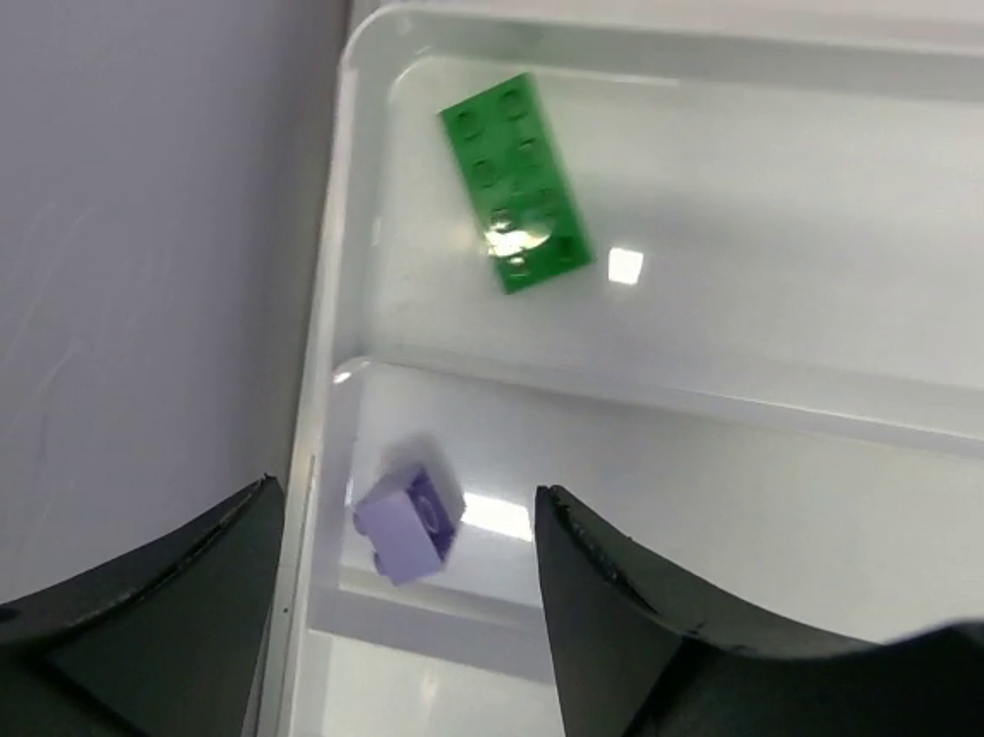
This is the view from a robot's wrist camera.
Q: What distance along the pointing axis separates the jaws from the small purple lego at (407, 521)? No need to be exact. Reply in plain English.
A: 3 centimeters ahead.
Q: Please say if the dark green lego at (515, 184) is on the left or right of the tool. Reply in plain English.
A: The dark green lego at (515, 184)? right.
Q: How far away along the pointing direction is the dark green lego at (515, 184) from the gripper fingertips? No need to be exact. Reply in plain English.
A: Approximately 11 centimeters.
